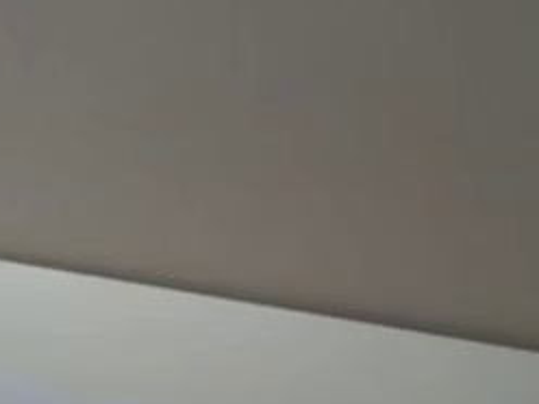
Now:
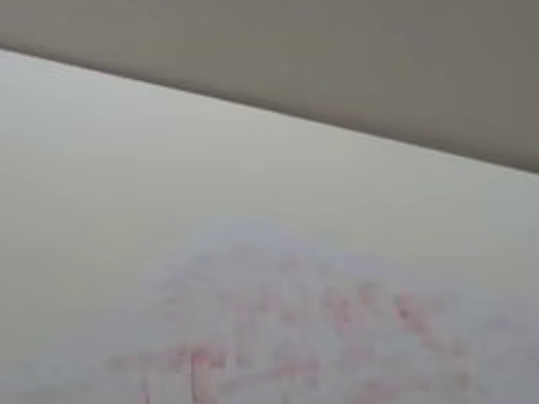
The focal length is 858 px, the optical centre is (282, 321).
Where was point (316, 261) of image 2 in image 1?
out of view
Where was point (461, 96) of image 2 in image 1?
[213, 245]
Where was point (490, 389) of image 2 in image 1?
out of view
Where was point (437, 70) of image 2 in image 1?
[189, 223]
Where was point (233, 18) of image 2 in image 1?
out of view
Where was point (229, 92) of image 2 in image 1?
out of view
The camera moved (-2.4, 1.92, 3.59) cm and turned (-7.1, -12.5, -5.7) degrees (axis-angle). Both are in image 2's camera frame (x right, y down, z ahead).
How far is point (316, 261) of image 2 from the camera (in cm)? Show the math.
Same point in image 1: out of view, so can't triangulate
Estimated depth ≈ 42.5 cm
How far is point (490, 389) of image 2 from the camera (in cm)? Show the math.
Same point in image 1: out of view, so can't triangulate
Estimated depth ≈ 34.4 cm
